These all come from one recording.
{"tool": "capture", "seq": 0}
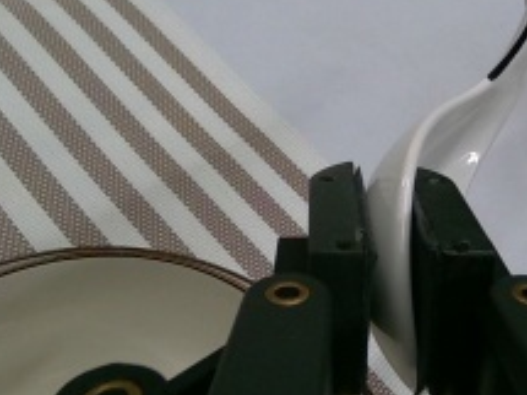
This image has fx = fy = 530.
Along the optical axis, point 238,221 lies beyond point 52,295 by 9.6 cm.
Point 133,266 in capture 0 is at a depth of 13.7 cm.
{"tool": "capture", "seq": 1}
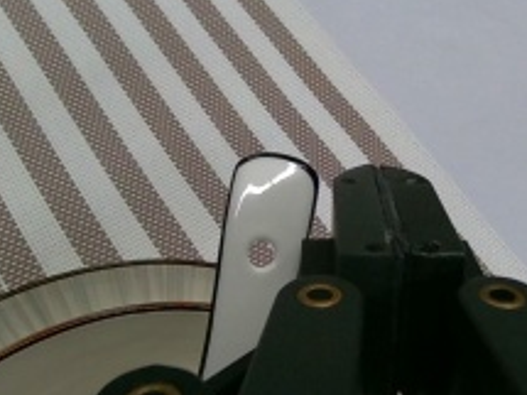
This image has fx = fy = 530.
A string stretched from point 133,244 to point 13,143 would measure 5.9 cm.
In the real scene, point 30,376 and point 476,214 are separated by 17.0 cm, point to point.
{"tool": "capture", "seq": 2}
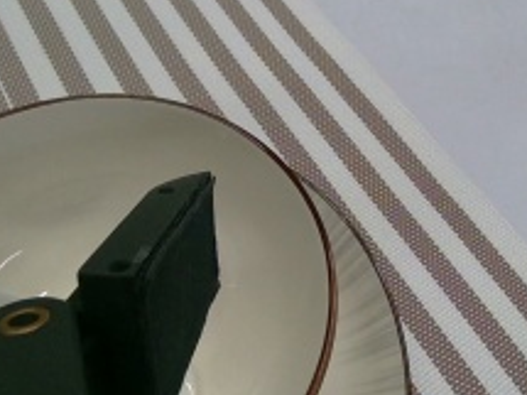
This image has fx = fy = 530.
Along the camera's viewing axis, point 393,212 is 22.8 cm out.
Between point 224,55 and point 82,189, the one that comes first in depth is point 82,189.
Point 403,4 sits 30.2 cm from the camera.
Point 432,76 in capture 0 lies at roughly 31.8 cm from the camera.
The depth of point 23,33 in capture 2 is 26.7 cm.
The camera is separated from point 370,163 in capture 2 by 24.1 cm.
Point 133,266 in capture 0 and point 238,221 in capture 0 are 9.8 cm apart.
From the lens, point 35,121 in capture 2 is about 15.4 cm away.
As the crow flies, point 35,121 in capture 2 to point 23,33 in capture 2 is 13.7 cm.
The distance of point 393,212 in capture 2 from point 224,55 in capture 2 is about 11.6 cm.
